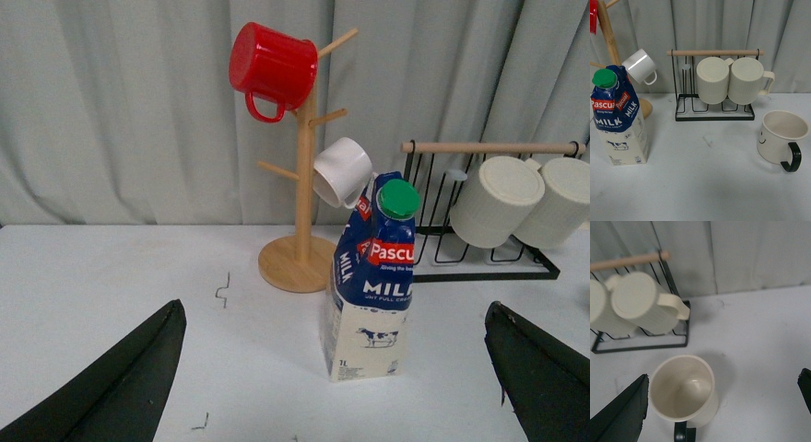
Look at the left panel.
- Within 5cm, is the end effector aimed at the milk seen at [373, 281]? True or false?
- False
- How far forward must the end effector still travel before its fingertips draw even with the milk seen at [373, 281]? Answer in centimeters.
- Around 15.3cm
